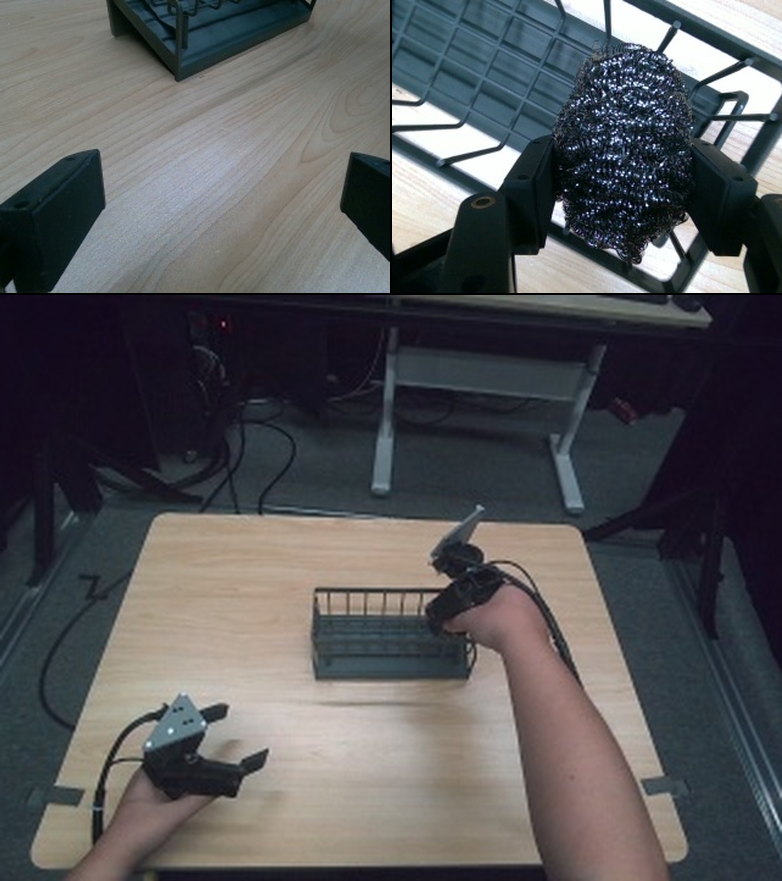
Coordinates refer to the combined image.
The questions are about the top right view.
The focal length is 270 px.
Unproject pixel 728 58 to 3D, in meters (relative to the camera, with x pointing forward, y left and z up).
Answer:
(0.180, -0.099, 0.062)

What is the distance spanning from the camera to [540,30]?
181 mm

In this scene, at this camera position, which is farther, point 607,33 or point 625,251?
point 607,33

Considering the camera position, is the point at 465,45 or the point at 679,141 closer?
the point at 679,141

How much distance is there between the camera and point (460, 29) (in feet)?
0.590

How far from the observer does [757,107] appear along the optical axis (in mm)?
183

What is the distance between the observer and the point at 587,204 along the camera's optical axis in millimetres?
73

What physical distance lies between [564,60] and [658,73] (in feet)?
0.390

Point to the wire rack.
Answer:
(448,73)

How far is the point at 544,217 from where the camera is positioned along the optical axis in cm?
7.9

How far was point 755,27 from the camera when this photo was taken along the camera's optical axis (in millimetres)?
179

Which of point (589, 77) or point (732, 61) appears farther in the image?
point (732, 61)

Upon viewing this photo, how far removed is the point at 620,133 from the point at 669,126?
1.3 cm

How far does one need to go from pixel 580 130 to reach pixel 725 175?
4.2 cm

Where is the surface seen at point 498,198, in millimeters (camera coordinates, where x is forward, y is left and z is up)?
(69, 23, -13)

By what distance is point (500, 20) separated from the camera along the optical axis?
181mm

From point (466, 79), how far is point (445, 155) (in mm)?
67

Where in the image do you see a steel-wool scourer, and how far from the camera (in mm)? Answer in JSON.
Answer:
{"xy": [622, 147], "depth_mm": 69}

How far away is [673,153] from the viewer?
2.82 inches
